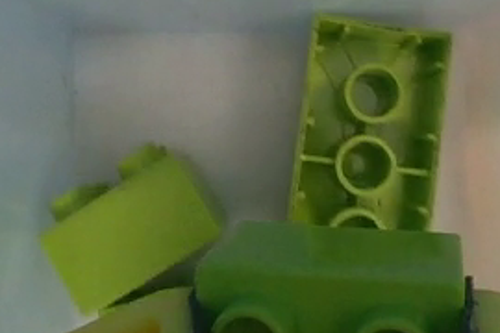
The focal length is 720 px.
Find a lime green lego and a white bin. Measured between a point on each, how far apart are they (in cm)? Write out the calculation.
Lime green lego: pixel (369, 137), depth ≈ 15.7 cm
White bin: pixel (56, 24), depth ≈ 15.9 cm
Gap across the image ≈ 7.3 cm
Depth gap = 15.9 − 15.7 = 0.2 cm
Total distance = √(gap across the image² + depth gap²) = √(7.3² + 0.2²) = 7.3 cm
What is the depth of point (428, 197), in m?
0.158
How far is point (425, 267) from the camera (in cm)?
8.1
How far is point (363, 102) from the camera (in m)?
0.162
